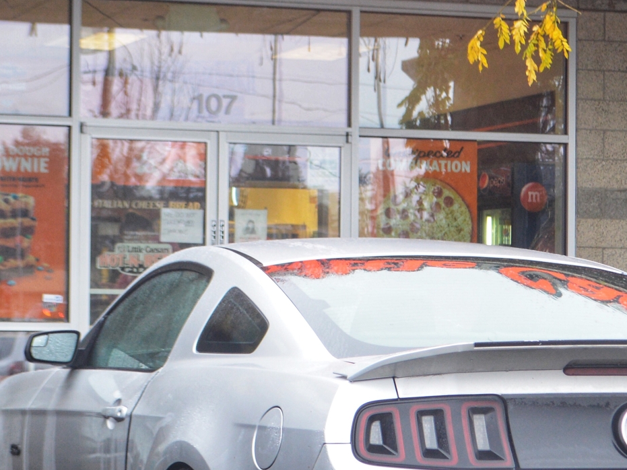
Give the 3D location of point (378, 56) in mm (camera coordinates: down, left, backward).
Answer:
(-1329, -484, -12692)

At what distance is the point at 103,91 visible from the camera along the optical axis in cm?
1225

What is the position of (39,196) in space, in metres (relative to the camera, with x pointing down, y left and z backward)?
(-0.27, 1.92, -12.15)

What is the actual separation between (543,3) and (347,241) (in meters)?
6.90

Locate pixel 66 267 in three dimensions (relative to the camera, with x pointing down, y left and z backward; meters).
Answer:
(0.23, 1.74, -12.17)

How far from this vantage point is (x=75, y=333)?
21.3 feet

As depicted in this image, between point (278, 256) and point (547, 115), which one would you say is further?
point (547, 115)

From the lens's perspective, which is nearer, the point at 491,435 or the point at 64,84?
the point at 491,435

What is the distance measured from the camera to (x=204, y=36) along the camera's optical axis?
40.7 ft

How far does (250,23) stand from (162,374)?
7155mm

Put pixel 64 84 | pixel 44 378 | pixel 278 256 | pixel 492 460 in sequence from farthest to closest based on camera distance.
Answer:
pixel 64 84
pixel 44 378
pixel 278 256
pixel 492 460

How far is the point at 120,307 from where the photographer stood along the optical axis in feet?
21.3

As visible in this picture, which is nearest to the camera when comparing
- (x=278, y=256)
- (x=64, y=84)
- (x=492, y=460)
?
(x=492, y=460)

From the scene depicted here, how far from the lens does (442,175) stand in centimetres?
1282

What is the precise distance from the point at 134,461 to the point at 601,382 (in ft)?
5.51

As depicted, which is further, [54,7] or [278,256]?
[54,7]

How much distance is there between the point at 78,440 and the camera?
240 inches

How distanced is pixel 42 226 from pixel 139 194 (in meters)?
0.72

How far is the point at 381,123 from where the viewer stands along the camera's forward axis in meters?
12.7

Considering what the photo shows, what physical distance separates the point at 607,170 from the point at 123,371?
7540mm

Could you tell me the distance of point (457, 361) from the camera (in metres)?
4.52

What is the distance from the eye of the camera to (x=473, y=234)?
12836 millimetres

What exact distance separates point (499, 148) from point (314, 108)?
1.47 m
